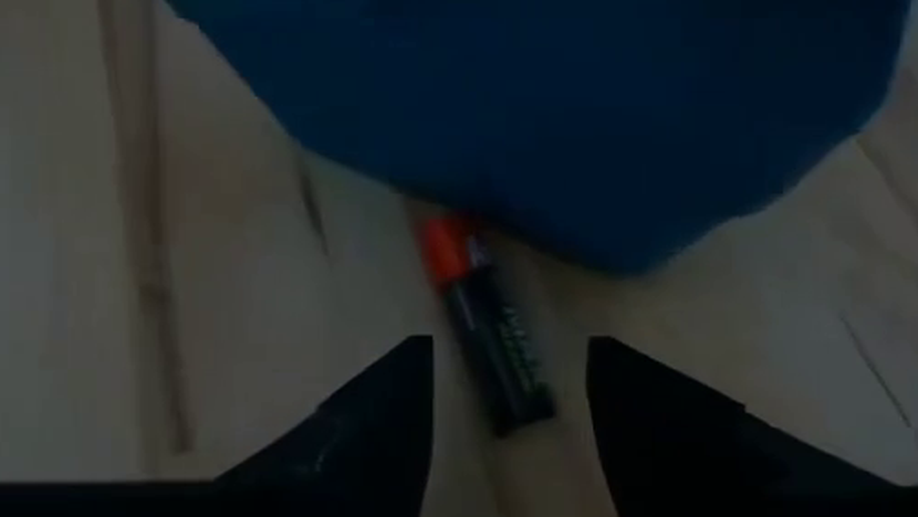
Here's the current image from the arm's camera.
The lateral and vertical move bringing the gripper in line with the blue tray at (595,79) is 10 millimetres to the right and 50 millimetres up.
